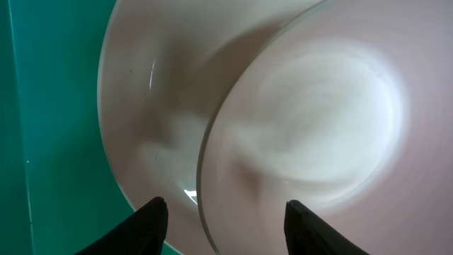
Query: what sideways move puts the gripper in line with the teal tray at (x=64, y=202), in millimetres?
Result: left: 92 mm
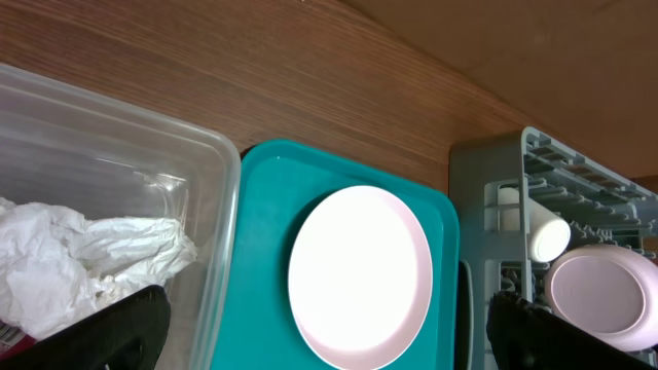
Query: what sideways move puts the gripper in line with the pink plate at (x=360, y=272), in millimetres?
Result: right: 33 mm
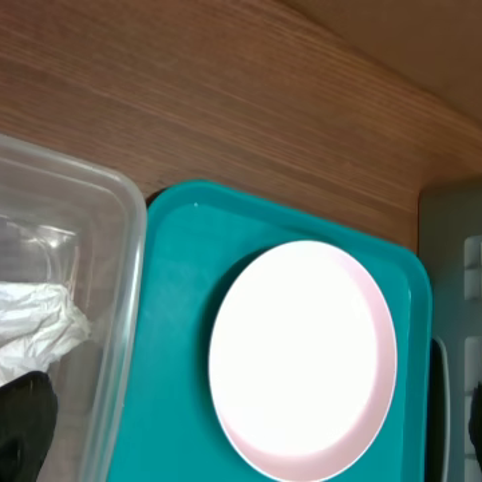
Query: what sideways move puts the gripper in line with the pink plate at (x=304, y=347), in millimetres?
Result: right: 33 mm
